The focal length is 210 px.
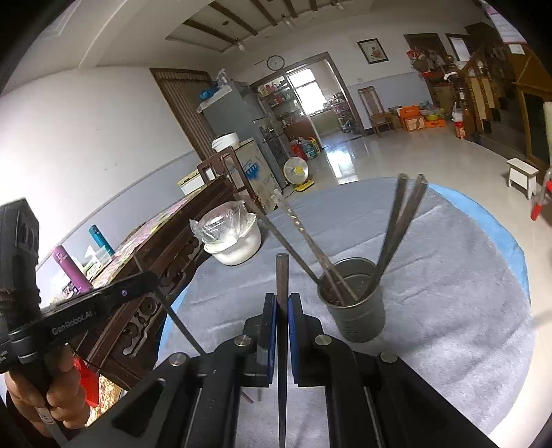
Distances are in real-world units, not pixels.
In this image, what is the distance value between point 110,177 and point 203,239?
146.3 cm

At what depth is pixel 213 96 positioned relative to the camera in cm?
235.1

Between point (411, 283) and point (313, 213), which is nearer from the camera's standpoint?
point (411, 283)

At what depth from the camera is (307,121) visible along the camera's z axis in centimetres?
390.4

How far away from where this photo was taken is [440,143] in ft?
6.793

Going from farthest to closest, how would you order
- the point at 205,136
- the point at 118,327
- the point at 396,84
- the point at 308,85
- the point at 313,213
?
1. the point at 308,85
2. the point at 396,84
3. the point at 205,136
4. the point at 313,213
5. the point at 118,327

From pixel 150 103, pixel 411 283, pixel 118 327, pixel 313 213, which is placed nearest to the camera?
pixel 411 283

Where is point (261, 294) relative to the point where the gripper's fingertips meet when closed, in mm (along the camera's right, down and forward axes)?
(-41, 77, 328)

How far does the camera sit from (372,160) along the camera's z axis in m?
2.542

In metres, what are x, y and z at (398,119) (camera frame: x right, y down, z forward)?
(2.321, -2.423, 3.127)

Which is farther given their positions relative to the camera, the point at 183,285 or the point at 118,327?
the point at 183,285

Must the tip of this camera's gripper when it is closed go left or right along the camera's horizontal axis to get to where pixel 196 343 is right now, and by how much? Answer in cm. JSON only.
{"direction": "left", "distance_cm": 9.6}

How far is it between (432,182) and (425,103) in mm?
3160

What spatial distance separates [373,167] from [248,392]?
8.756ft

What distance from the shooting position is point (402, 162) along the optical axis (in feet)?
6.916

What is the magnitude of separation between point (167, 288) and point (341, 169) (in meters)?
2.741

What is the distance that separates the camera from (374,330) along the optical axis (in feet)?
0.826

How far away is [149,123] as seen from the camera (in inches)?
66.80

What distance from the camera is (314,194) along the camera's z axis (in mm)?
779

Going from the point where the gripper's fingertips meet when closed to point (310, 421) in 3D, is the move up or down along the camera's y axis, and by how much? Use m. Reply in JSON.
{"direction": "down", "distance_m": 0.193}

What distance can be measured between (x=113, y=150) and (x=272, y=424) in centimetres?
209.7

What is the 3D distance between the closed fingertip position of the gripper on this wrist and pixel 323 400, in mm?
200

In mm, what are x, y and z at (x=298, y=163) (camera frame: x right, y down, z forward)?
(244, -1000, 2520)

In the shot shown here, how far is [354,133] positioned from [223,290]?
476.3 cm

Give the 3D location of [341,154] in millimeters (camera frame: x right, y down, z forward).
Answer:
(1092, -1564, 3378)

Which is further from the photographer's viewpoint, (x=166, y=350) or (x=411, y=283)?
(x=166, y=350)

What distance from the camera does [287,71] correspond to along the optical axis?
3.304m
